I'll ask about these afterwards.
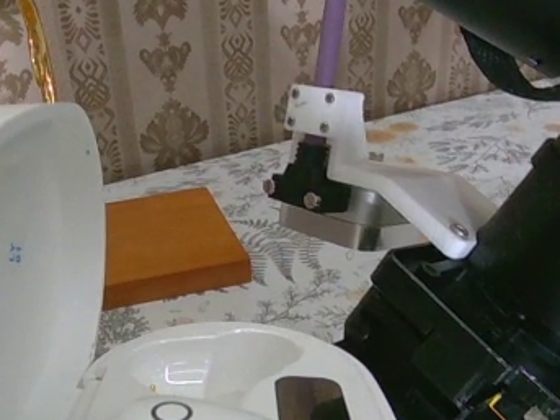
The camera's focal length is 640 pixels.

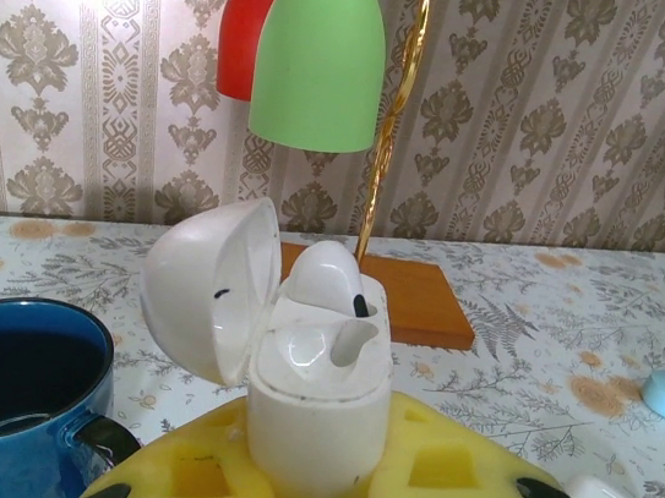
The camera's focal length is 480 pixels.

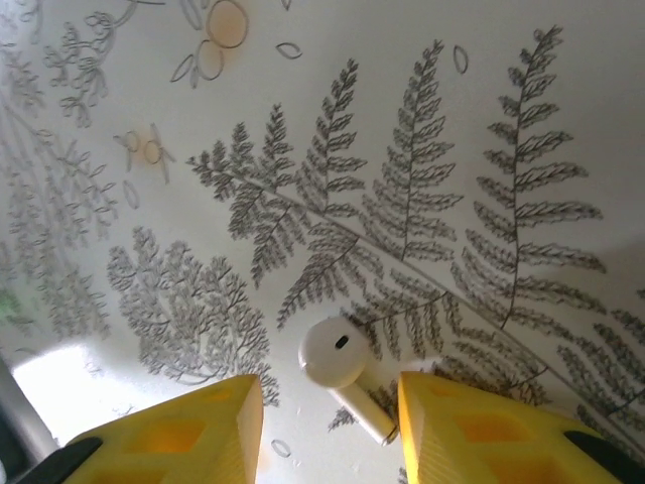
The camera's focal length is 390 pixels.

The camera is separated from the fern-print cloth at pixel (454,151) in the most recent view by 7.9 centimetres.
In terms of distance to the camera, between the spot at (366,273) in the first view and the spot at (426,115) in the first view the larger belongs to the spot at (426,115) in the first view.
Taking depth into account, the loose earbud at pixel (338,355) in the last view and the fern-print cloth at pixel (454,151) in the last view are 5.2 centimetres apart.
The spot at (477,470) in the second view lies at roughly 6.3 centimetres from the camera.
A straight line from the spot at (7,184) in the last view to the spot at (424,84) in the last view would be 16.9 centimetres long.
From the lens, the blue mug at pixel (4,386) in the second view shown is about 24.3 centimetres away.
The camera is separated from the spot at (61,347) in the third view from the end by 8.1 centimetres.
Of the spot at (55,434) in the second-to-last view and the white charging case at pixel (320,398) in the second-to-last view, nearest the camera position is the white charging case at pixel (320,398) in the second-to-last view.
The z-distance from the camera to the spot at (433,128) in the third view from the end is 66.5 centimetres.
